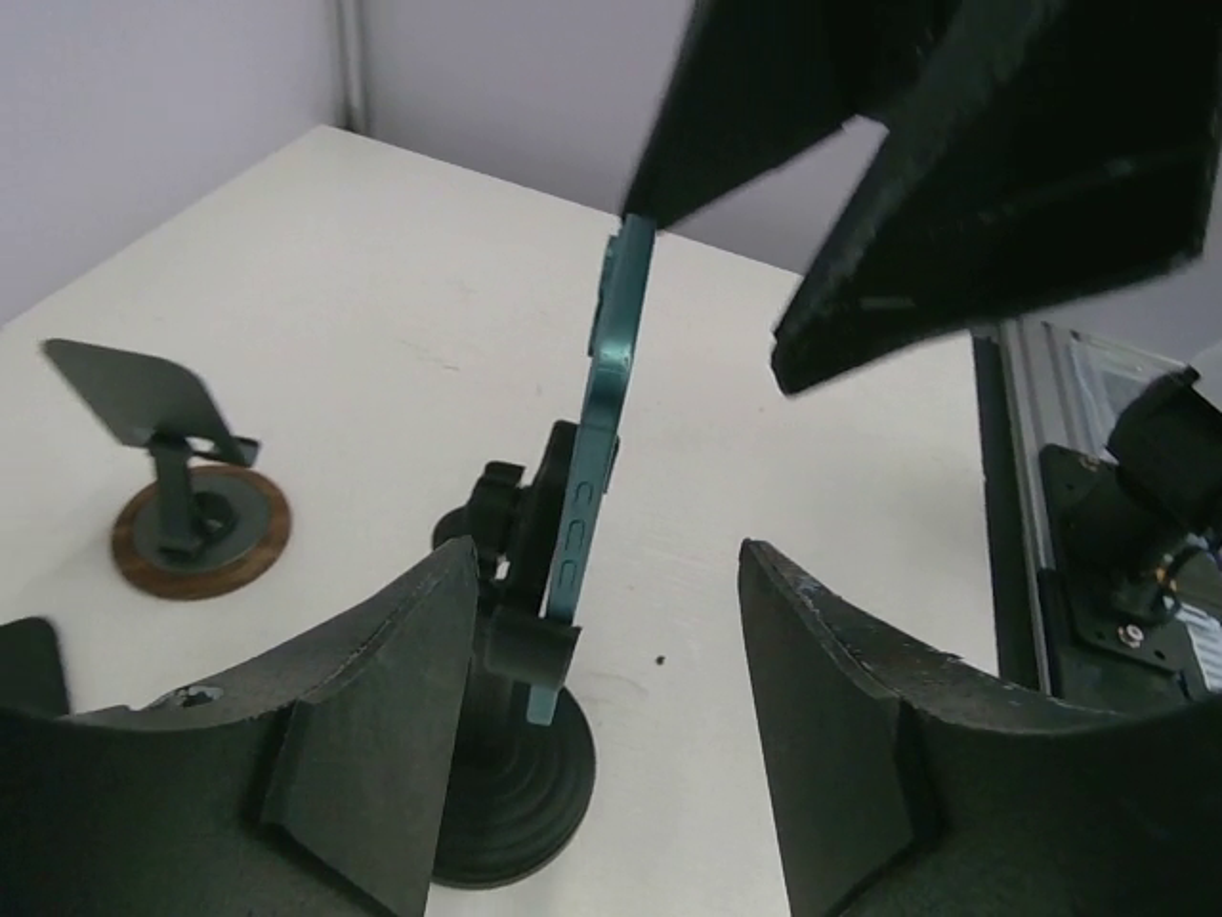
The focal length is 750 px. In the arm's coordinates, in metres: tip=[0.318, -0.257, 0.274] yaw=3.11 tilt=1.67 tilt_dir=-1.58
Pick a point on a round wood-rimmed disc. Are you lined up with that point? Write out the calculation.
Round wood-rimmed disc: at (146, 574)
Going straight down, the gripper lands at: (508, 914)
Offset right in the image ≈ -0.211 m
Offset up in the image ≈ 0.147 m
Image right, in the arm's axes = (cos(yaw), sin(yaw)) = (cos(3.11), sin(3.11)) = (-1.000, 0.032)
Image up, in the arm's axes = (-sin(yaw), cos(yaw)) = (-0.032, -1.000)
Move = offset right * image right + offset up * image up = -0.211 * (-1.000, 0.032) + 0.147 * (-0.032, -1.000) = (0.206, -0.154) m
Goal = tip + move = (0.318, -0.257) + (0.206, -0.154) = (0.524, -0.411) m
Length of the move = sqrt(0.206^2 + (-0.154)^2) = 0.257 m
Lined up (within 0.02 m)? 0.257 >= 0.02, so no
